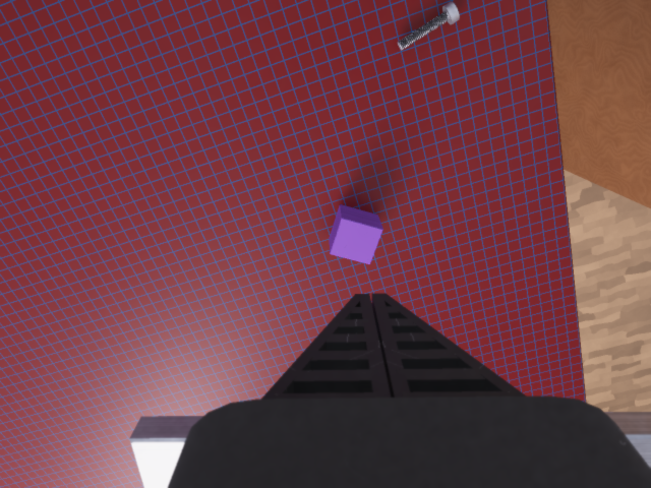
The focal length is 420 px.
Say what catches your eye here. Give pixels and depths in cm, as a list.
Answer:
- block (355,234): 28.3 cm
- bolt (447,15): 25.0 cm

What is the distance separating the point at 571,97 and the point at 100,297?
0.994 metres

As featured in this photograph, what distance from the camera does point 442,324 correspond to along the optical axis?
1.143ft

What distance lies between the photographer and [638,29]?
674 millimetres

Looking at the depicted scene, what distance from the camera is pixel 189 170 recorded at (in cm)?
29.4

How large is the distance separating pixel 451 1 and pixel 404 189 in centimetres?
11.8

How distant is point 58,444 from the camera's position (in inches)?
15.67

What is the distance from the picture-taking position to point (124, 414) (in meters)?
0.384

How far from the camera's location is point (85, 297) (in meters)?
0.334

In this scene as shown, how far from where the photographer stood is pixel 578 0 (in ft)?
2.620

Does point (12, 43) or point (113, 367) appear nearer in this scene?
point (12, 43)

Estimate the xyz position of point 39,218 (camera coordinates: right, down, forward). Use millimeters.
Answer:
(-209, -19, 307)

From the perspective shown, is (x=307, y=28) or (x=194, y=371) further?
(x=194, y=371)

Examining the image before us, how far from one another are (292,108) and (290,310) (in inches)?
6.18

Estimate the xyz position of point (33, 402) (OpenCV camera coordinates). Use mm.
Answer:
(-262, 142, 377)

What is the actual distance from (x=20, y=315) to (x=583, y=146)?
104.4cm

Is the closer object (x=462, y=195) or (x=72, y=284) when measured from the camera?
(x=462, y=195)

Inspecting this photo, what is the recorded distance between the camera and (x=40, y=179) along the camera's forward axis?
29.6 centimetres
